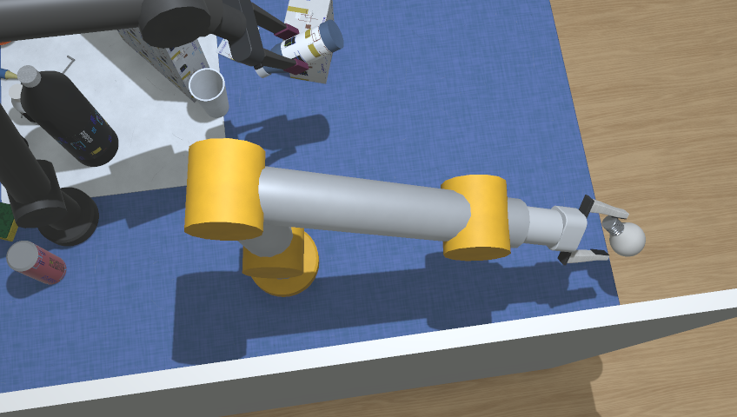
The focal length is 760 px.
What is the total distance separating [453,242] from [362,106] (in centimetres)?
49.5

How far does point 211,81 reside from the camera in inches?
56.22

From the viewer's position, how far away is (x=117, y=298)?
54.40 inches

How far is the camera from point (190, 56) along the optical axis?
134.9cm

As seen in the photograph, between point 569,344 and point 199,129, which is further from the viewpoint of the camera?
point 199,129

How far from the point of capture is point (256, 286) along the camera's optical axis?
139.0 cm

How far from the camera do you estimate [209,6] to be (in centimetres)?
90.6

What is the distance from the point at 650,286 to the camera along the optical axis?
2033 mm

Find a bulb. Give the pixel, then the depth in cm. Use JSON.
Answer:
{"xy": [624, 236], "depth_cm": 120.3}

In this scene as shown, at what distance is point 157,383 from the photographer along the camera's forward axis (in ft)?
2.626

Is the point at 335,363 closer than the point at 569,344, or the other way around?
the point at 335,363

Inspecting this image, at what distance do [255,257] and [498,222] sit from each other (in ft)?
1.239

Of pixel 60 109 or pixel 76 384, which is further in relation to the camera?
pixel 60 109

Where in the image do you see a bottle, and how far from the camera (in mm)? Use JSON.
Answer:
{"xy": [308, 46], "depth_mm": 1122}

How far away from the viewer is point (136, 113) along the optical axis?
147.7cm

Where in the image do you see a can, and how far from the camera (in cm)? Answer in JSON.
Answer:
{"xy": [36, 262], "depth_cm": 126.8}

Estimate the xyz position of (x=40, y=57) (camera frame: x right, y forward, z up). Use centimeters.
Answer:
(-65.2, 150.7, 30.0)

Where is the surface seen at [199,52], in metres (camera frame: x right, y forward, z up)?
(-0.304, 1.365, 0.281)

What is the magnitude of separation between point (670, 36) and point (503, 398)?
1.167m

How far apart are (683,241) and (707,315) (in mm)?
1262
